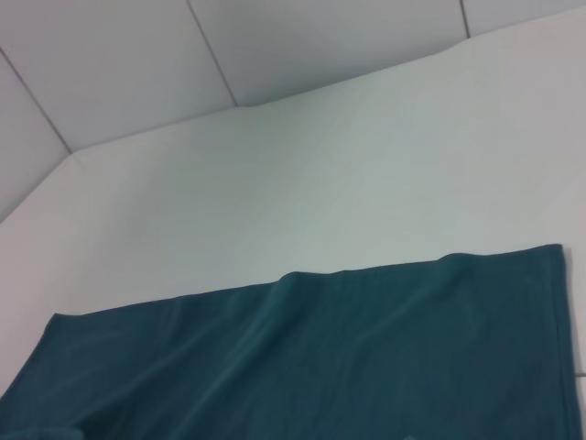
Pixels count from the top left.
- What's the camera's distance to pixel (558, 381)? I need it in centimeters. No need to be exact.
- Estimated at 35 cm.
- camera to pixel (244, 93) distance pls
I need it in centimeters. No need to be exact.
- I'd estimate 96 cm.
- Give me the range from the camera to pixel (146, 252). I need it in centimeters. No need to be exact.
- 70 cm or so.
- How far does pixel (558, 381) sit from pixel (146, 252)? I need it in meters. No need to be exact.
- ~0.50 m
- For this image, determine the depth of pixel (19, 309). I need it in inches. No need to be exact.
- Close to 28 in.
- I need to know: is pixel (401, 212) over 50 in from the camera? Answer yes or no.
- no
